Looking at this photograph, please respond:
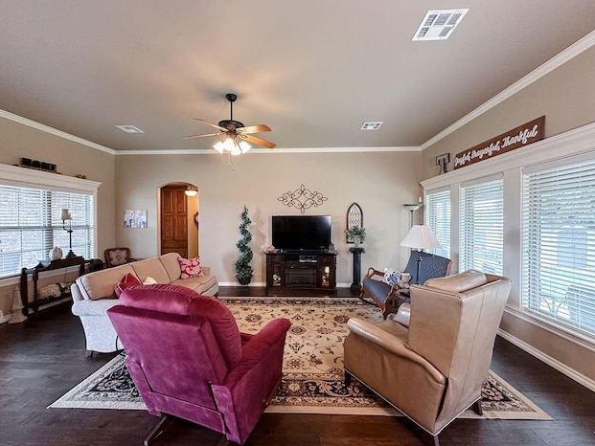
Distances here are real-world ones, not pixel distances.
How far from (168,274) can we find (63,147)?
3.14 m

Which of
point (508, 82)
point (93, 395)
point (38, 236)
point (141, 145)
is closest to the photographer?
point (93, 395)

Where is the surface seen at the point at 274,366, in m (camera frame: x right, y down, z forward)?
(-0.18, 1.10, 1.94)

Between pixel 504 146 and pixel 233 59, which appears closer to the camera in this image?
pixel 233 59

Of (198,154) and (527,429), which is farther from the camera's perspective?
(198,154)

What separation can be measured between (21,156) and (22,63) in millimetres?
2200

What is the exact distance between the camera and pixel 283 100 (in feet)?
10.9

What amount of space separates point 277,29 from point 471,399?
3253 millimetres

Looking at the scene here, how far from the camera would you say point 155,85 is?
9.62 ft

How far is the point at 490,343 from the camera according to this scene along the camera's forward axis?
5.83ft

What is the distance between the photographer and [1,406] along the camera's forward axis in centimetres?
204

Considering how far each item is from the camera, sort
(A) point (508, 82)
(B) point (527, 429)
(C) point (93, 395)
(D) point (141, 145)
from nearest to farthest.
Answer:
1. (B) point (527, 429)
2. (C) point (93, 395)
3. (A) point (508, 82)
4. (D) point (141, 145)

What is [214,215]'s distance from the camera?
18.8 ft

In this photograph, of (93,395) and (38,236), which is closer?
(93,395)

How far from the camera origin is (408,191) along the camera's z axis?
18.3ft

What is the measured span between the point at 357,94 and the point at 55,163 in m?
5.23

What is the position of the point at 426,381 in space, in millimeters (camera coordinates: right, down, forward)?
(814, 1000, 1597)

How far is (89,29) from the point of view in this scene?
2077mm

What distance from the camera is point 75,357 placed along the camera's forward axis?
2.76m

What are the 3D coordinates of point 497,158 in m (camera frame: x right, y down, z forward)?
(2.54, -0.82, 3.23)

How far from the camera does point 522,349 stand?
2920mm

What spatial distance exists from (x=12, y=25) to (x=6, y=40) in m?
0.29

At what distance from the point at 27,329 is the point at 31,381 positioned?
1.61 m
